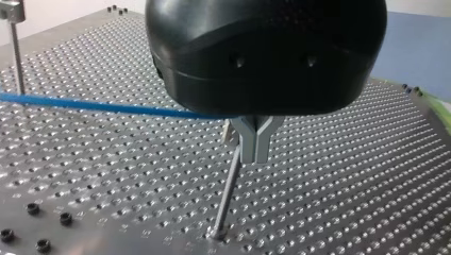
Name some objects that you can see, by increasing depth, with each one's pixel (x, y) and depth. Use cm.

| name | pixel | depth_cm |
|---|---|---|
| black screw | [6, 235] | 25.4 |
| black screw | [33, 208] | 27.5 |
| black screw | [65, 218] | 28.0 |
| metal post | [218, 231] | 29.7 |
| metal post | [20, 87] | 40.1 |

